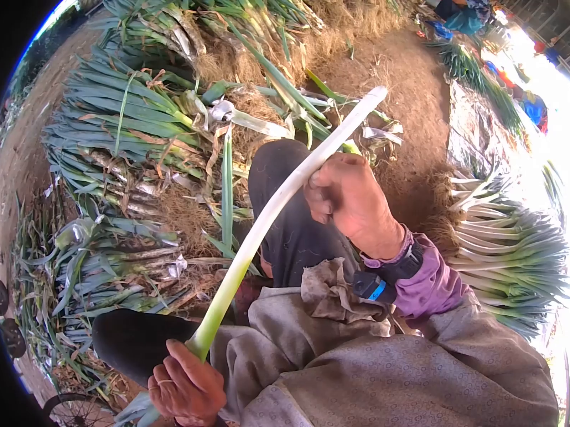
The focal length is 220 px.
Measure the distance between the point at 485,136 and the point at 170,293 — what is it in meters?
2.02

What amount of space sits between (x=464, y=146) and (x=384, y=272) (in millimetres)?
1269

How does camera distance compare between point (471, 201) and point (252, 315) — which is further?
point (471, 201)

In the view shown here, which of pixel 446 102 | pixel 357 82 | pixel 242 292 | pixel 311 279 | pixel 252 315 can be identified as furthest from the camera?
pixel 446 102

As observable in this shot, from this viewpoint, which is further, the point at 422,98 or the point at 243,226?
the point at 422,98

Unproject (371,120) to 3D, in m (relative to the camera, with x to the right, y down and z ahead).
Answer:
(0.378, -0.427, 0.876)

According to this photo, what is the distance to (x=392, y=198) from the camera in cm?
82.0

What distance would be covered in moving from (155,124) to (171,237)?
1.180 feet

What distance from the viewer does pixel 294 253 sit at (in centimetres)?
35.9

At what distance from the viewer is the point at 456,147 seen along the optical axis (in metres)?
0.92

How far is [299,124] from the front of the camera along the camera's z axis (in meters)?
0.78

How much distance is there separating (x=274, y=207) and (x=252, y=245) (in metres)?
0.04

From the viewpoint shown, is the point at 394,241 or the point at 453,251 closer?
the point at 394,241

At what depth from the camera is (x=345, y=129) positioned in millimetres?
220

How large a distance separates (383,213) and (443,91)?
5.052 ft

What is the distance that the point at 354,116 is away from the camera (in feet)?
0.71

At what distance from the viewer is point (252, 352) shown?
291mm

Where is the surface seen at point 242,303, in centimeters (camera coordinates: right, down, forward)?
(-9.9, 19.6, 44.7)

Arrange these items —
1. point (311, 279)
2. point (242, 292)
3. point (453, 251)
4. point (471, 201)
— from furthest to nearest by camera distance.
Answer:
point (471, 201)
point (453, 251)
point (242, 292)
point (311, 279)

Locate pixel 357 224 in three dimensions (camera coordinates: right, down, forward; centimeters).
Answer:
(7.5, 1.1, 21.9)

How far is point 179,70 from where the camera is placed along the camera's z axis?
597mm

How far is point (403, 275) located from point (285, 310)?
192 millimetres

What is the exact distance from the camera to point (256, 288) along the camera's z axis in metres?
0.46
